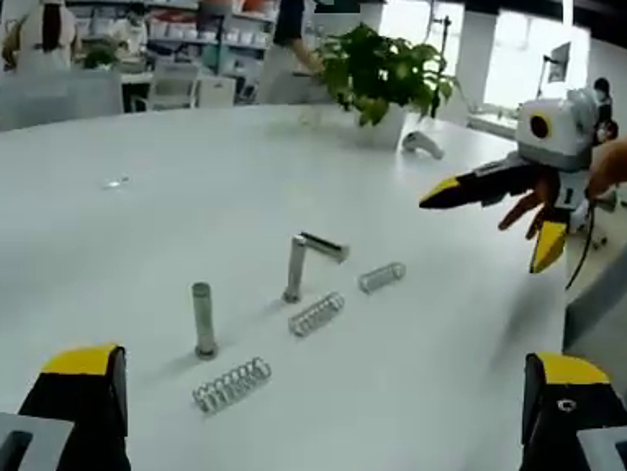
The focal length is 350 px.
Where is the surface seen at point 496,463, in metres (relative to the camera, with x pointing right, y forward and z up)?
(0.106, 0.155, -0.144)

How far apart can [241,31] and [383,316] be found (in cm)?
493.4

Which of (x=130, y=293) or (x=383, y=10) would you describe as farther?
(x=383, y=10)

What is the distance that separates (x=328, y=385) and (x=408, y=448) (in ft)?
0.224

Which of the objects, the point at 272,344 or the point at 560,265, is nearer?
the point at 272,344

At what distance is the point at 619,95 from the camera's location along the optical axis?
300.3 centimetres

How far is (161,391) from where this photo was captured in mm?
187

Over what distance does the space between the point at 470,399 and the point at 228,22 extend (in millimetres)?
4362

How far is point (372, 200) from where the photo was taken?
522 millimetres

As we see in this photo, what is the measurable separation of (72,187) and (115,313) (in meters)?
0.305

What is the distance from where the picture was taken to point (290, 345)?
24.5 centimetres

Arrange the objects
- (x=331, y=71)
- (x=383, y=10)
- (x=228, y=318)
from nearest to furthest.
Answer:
(x=228, y=318) → (x=331, y=71) → (x=383, y=10)

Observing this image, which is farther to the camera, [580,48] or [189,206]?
[580,48]

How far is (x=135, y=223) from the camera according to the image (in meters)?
0.366

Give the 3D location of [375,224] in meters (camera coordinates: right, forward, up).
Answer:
(0.081, 0.448, 0.013)

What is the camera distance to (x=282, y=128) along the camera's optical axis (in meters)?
0.960

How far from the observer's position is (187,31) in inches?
156.12

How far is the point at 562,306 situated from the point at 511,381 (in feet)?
0.498

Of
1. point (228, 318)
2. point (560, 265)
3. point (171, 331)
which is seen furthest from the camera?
point (560, 265)

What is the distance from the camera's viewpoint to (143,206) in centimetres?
40.6

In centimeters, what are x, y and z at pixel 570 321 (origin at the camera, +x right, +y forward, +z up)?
(28.8, 30.6, -10.8)

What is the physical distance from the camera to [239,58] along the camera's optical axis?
4.228 m

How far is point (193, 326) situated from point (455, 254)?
0.306 metres
